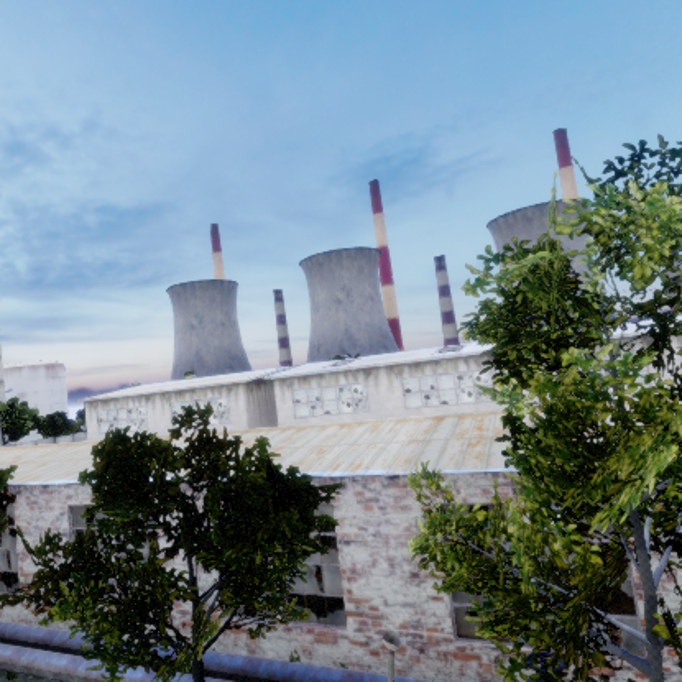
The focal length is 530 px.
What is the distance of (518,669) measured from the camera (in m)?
7.25

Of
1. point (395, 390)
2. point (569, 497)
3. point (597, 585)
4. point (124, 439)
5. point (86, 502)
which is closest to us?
point (569, 497)

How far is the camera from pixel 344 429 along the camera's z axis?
18.6 m

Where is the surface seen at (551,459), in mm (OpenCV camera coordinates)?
(2538, 1489, 6905)

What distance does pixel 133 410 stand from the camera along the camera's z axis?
50258 millimetres

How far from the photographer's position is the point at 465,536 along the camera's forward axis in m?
8.04

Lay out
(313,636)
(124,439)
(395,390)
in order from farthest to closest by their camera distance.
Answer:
(395,390) → (313,636) → (124,439)

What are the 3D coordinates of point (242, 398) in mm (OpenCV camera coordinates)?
(-7708, 4547, 39467)

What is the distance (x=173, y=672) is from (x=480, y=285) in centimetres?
742

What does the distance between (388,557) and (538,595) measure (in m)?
6.56

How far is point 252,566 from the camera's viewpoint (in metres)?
8.99

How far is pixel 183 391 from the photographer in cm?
4119

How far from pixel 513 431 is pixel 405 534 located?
18.4 feet

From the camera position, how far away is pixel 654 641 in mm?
7332

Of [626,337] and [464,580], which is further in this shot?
[626,337]

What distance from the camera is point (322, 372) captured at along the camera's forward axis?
1459 inches

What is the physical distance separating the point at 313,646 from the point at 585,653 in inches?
331

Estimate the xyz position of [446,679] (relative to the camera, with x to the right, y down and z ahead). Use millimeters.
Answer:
(2340, 7888, 12591)

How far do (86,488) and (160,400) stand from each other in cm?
2657

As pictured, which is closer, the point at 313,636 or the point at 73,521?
the point at 313,636

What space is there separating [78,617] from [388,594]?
7.98 m

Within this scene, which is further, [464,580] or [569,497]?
[464,580]

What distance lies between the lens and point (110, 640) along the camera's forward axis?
759cm
